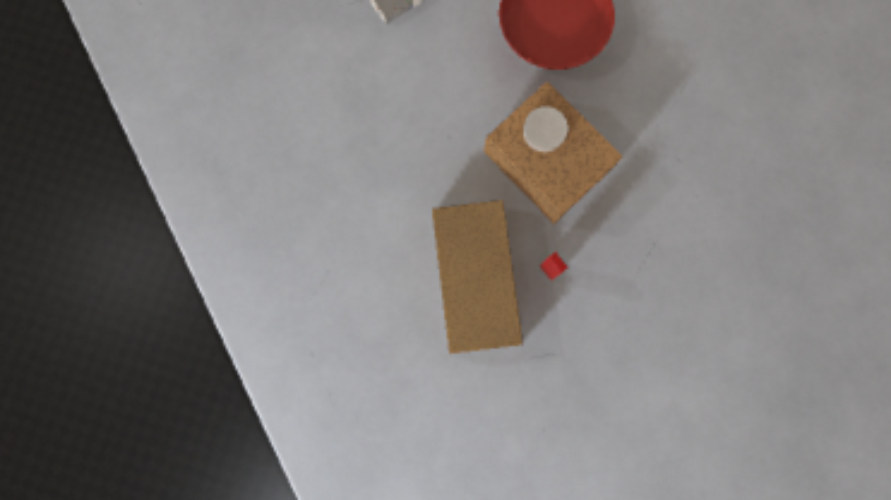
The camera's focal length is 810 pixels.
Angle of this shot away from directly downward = 7 deg
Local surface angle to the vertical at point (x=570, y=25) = 90 deg
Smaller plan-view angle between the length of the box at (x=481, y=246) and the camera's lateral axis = 83 deg
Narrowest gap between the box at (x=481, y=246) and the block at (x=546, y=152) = 0.8 inches
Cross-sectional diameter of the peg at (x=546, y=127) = 1.1 inches
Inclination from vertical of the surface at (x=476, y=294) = 90 deg
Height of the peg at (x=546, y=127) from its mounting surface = 0.4 inches
